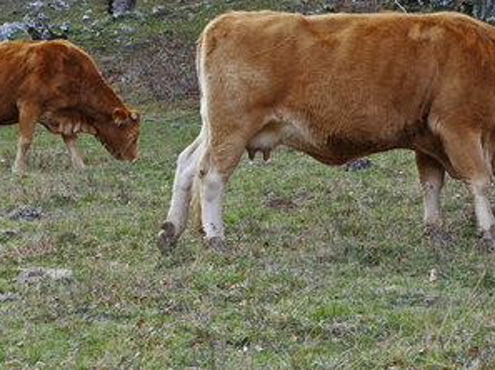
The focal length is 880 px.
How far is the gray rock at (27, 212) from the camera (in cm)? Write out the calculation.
Edges: (9, 213), (42, 214)
Actual size ≈ 35.1 cm
Size in the image = √((42 − 9)² + (214 − 213)²) = 33 px
Depth = focal length × actual size / size in the image = 880 × 35.1 / 33 = 936.0 cm
